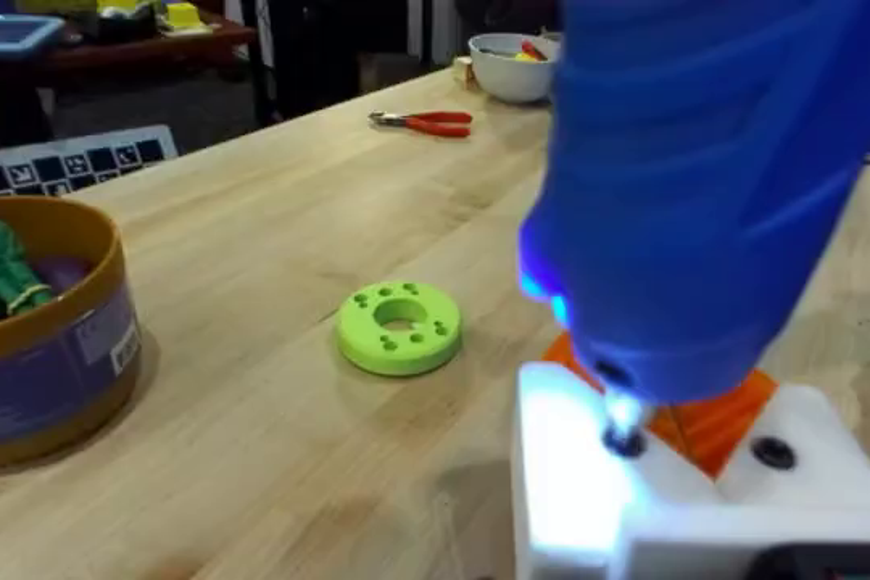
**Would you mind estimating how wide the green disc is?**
8.4 cm

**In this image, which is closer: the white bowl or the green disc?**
the green disc

